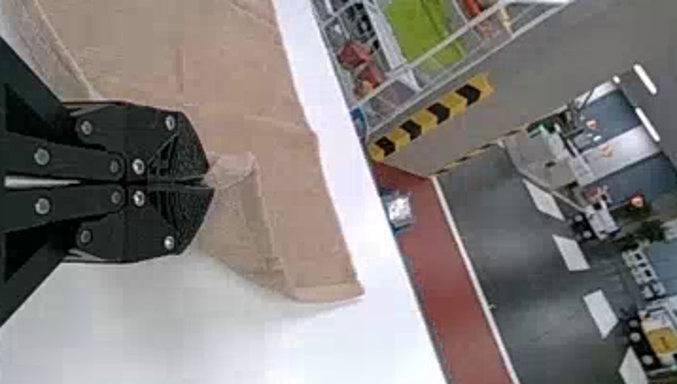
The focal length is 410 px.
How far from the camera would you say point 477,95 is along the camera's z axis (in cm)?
216.8

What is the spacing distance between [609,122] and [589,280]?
4.232 m

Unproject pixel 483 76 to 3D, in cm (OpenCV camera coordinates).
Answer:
(75.0, -59.9, 208.9)

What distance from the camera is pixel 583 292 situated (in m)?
5.719

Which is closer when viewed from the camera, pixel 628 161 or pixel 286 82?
pixel 286 82

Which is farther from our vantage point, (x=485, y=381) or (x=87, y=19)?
(x=485, y=381)

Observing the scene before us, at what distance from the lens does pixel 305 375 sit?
343 millimetres

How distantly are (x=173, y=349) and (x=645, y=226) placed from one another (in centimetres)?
1130.6

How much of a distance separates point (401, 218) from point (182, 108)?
74.96 inches

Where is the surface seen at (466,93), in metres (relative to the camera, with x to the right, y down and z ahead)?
(0.685, -0.528, 2.170)

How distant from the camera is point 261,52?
20.38 inches

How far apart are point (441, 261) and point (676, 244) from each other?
31.073 feet

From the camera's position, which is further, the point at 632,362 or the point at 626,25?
the point at 632,362

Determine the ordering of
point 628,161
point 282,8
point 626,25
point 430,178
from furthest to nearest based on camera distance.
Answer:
point 628,161 > point 430,178 > point 626,25 > point 282,8

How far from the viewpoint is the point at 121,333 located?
253 millimetres

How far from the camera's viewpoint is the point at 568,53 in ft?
6.703

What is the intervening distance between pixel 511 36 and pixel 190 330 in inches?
65.59

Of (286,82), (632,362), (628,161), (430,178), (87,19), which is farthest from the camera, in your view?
(628,161)

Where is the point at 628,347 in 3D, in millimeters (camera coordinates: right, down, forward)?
(4488, 2400, 6257)

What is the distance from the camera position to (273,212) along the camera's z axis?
1.311 ft

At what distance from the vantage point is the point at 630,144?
8.706 metres

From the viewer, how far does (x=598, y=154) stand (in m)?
9.001

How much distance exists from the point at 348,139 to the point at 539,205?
6.471 m
